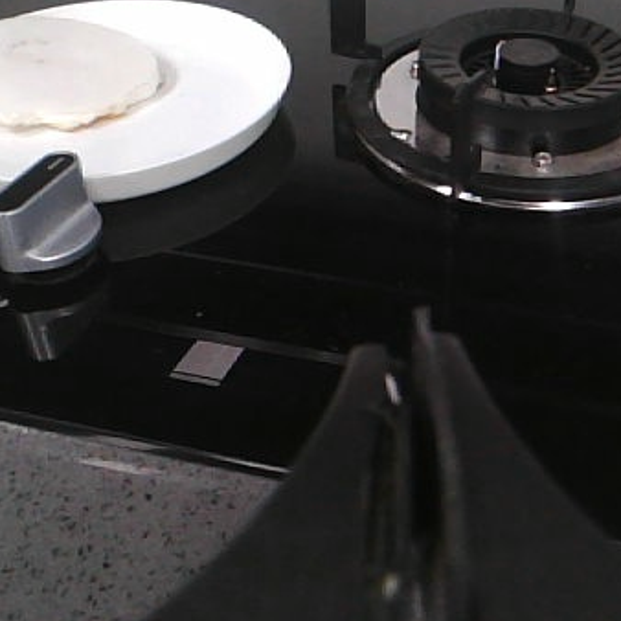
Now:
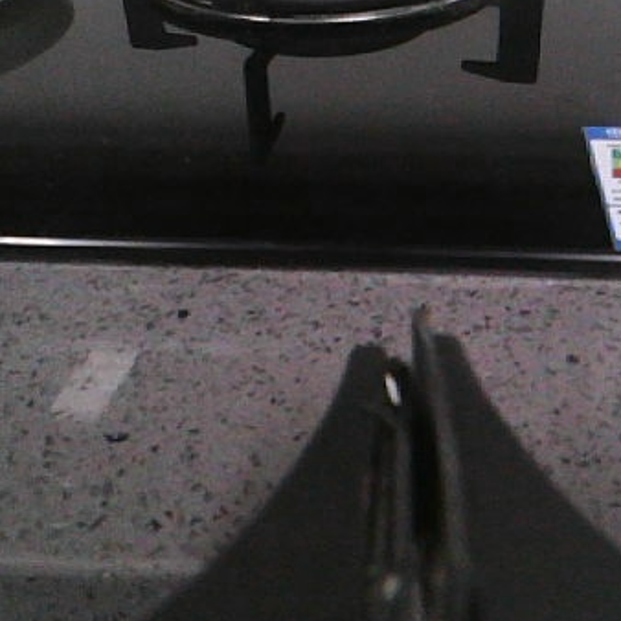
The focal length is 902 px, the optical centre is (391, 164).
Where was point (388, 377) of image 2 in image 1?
on the gripper
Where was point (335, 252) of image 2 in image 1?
hidden
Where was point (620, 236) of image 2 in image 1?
out of view
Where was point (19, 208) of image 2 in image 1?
[265, 420]
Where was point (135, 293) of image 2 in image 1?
hidden
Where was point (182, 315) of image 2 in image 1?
hidden
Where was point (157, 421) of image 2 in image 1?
out of view
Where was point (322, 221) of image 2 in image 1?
hidden
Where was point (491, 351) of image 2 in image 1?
out of view
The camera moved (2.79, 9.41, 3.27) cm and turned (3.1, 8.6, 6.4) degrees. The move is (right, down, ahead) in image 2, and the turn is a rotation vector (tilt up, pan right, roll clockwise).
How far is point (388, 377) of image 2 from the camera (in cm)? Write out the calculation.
In image 1: it moves with the camera, so can't triangulate
Depth by eye: about 10.1 cm
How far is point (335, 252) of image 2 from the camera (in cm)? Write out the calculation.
In image 1: hidden, so can't triangulate
Depth by eye: about 23.4 cm
